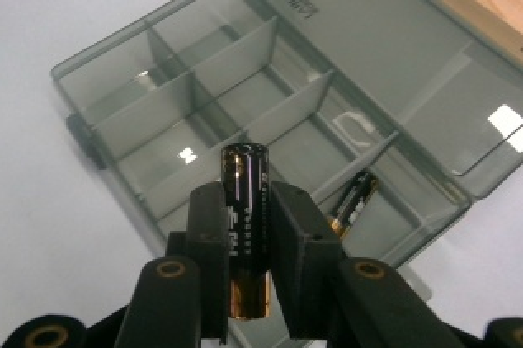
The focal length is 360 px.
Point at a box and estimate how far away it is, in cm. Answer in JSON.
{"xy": [424, 101], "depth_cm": 23.2}
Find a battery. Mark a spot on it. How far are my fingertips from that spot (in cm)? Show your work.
Where the fingertips would meet: pixel (240, 218), depth ≈ 11.2 cm
Battery: pixel (245, 155), depth ≈ 9.2 cm
Ahead = object depth - fingertip depth = 9.2 - 11.2 = -2.0 cm
Right of the fingertips ≈ 0.0 cm
Down from the fingertips ≈ -1.7 cm
Distance = sqrt(ahead^2 + right^2 + down^2) = sqrt((-2.0)^2 + 0.0^2 + (-1.7)^2) = 2.6 cm
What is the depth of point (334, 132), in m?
0.226
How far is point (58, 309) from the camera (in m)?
0.199
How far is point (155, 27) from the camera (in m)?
0.217
